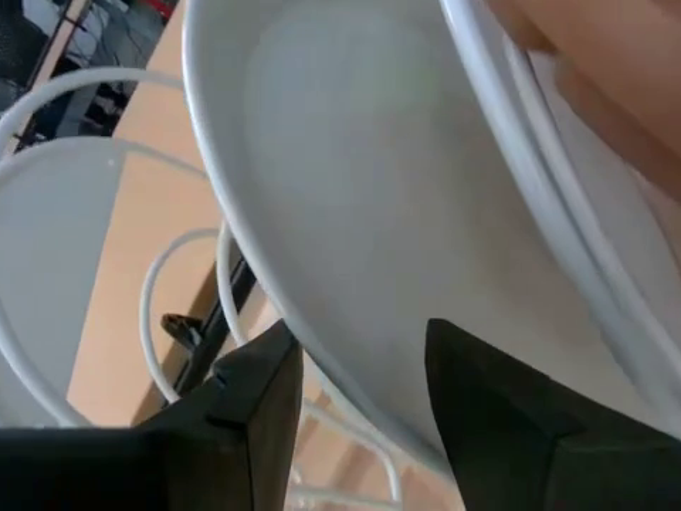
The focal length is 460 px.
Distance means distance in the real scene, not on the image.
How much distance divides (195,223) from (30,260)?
1.273 feet

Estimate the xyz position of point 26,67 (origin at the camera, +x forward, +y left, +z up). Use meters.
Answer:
(2.516, 1.815, 1.087)

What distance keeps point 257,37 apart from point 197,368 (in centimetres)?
37.4

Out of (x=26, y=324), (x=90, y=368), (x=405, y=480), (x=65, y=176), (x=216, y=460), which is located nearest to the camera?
(x=216, y=460)

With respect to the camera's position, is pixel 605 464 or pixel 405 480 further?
pixel 405 480

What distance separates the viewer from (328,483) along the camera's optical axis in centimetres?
31.0

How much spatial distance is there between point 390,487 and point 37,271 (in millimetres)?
228

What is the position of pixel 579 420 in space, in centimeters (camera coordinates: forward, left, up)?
(6.2, -3.2, -2.2)

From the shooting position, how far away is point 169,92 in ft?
2.784

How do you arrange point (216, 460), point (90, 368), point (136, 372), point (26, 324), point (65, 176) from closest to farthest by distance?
point (216, 460)
point (26, 324)
point (65, 176)
point (136, 372)
point (90, 368)

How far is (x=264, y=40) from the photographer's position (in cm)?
13.3

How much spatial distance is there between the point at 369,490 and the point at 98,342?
57.1 cm

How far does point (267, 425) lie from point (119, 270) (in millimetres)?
750

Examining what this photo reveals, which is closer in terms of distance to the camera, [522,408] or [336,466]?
[522,408]

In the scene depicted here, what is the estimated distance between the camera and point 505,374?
0.252 ft

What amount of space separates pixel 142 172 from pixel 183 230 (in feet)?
0.956

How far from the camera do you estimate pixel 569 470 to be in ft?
0.179

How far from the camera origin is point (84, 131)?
104.93 inches

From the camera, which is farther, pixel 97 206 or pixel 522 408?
pixel 97 206

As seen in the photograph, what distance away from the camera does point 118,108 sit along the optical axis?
346.9 cm

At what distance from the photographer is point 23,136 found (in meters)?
2.452

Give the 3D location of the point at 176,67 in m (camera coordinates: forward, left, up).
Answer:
(0.856, 0.313, 0.359)

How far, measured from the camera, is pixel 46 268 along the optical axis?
0.696ft
